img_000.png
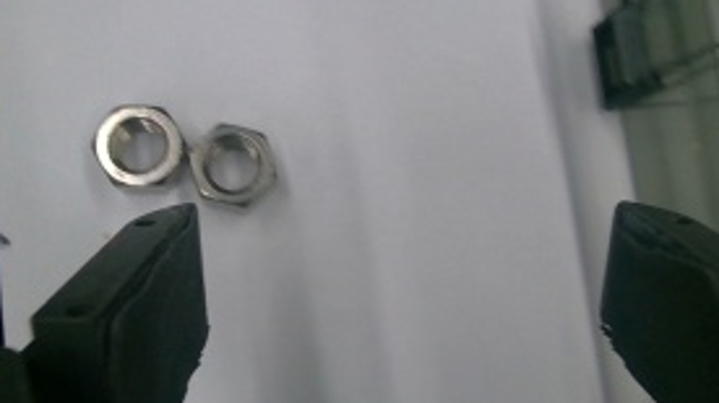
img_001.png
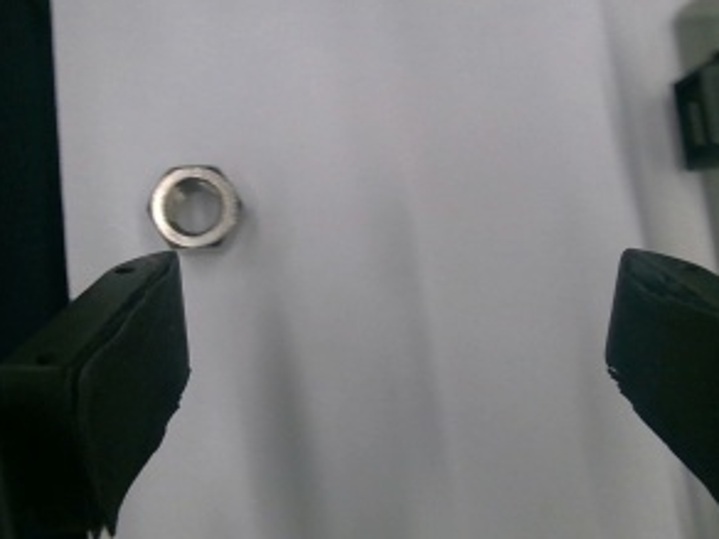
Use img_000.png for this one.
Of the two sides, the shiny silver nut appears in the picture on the left.
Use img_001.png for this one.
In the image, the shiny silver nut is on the left.
